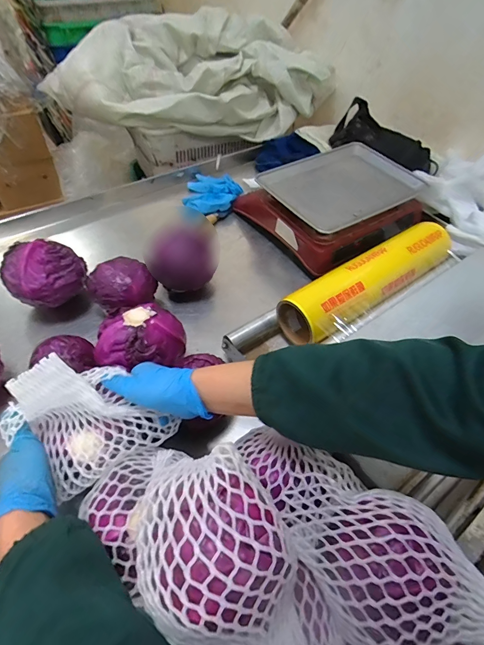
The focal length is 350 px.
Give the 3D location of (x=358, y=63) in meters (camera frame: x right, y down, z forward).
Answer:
(0.377, -0.838, 1.124)

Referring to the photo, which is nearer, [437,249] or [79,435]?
[79,435]

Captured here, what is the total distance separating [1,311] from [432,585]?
2.489 feet

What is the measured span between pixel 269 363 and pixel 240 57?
3.576 feet

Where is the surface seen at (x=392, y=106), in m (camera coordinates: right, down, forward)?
(0.466, -0.667, 1.076)

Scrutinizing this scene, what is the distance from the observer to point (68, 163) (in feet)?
4.824

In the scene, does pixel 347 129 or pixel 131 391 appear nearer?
pixel 131 391

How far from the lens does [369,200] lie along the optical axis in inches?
29.94

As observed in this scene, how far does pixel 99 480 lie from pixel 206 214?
635mm

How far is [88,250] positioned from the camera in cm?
78.0

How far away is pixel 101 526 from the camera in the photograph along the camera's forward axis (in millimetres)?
343

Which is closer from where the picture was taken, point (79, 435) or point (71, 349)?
point (79, 435)

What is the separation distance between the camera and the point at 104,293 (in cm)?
59.5

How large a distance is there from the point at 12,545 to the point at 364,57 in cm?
142.5

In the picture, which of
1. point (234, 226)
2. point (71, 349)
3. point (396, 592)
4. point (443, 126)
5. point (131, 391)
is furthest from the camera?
point (443, 126)

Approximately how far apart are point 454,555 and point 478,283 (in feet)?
1.587

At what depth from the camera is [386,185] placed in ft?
2.651

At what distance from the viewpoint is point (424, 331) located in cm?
53.5

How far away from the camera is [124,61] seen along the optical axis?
3.525 feet

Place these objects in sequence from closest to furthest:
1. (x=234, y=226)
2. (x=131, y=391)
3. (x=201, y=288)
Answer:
(x=131, y=391)
(x=201, y=288)
(x=234, y=226)

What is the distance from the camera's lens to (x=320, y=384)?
0.314 meters

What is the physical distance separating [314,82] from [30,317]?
42.54 inches

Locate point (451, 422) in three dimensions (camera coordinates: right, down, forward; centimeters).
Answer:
(15.6, 7.5, 26.1)
